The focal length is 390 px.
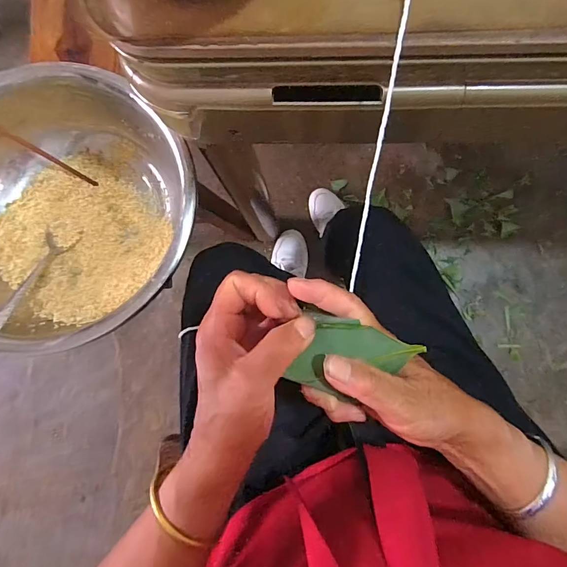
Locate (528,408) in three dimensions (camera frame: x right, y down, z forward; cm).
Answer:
(58.6, 28.7, 94.7)

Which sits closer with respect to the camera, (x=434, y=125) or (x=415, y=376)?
(x=415, y=376)

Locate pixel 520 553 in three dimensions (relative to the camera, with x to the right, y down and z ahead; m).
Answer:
(0.138, 0.153, 0.241)

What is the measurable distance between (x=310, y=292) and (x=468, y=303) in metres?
0.831

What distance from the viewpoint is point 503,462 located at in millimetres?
269

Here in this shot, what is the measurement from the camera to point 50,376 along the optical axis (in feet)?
3.500

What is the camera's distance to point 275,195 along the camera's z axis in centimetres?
102.9

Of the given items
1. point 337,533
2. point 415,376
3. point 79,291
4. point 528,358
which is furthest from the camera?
point 528,358

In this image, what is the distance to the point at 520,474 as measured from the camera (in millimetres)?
272

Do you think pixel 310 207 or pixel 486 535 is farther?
pixel 310 207

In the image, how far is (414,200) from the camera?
3.269 feet

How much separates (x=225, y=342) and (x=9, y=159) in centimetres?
49.2

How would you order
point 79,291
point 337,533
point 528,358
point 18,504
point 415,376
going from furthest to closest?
point 18,504 → point 528,358 → point 79,291 → point 337,533 → point 415,376

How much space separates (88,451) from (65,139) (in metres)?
0.805

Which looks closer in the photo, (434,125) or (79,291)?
(79,291)

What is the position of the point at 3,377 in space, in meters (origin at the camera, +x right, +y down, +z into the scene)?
(-0.704, 0.223, 1.079)

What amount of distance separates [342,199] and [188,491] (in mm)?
860

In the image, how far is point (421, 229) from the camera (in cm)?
99.4

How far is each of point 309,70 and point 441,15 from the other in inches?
3.90

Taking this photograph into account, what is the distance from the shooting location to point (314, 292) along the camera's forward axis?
0.249 metres

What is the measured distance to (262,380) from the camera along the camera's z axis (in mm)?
238

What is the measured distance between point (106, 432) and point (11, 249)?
67.5 centimetres

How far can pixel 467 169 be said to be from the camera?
0.989 meters
